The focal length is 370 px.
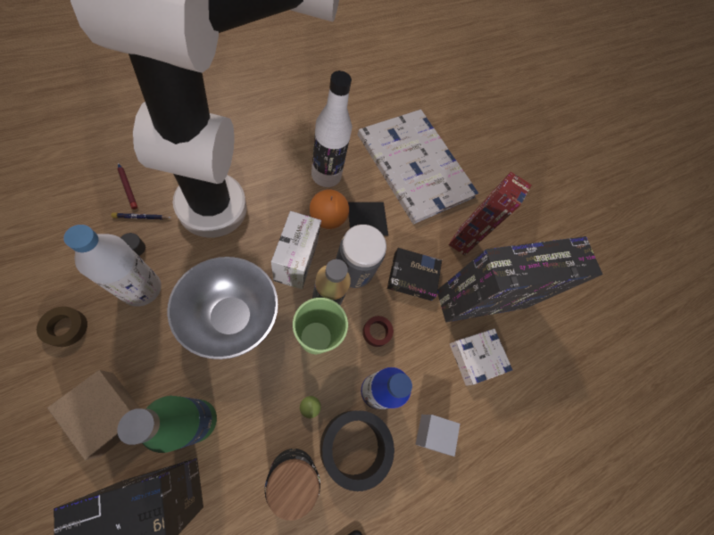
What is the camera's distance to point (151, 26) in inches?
13.14

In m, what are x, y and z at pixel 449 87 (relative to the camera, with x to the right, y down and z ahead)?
(0.220, -0.428, 0.885)

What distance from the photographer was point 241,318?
1.995ft

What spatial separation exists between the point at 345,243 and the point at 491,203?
9.25 inches

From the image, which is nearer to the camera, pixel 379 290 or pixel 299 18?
pixel 379 290

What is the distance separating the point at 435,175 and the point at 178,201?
48.8 cm

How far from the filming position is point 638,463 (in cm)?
63.5

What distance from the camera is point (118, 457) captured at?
0.52m

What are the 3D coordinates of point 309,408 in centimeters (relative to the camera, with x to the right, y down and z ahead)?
(-7.1, 20.9, 55.0)

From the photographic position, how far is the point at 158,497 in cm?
37.3

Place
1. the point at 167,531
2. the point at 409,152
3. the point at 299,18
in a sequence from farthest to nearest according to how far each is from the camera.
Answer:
1. the point at 299,18
2. the point at 409,152
3. the point at 167,531

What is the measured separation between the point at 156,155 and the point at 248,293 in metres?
0.25

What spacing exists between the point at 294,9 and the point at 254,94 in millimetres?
321

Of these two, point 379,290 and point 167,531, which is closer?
point 167,531

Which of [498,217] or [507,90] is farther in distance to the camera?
[507,90]

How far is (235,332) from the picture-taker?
0.60 metres

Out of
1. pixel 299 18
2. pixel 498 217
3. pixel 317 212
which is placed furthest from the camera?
pixel 299 18

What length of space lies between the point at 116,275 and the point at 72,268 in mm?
185

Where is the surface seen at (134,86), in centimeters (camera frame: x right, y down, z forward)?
(-44.2, -35.9, 73.9)

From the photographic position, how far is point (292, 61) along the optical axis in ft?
2.73

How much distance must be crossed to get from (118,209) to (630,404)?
3.186ft

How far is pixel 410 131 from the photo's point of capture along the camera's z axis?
0.80m

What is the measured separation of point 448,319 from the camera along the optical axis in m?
0.66
